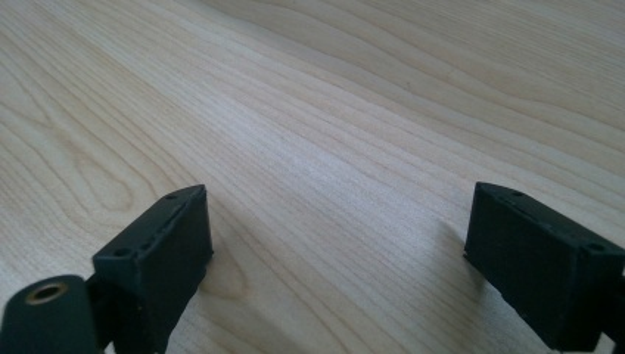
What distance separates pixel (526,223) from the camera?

66 mm

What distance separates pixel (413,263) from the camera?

98 mm

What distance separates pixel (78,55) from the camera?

141 mm

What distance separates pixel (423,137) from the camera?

121 mm

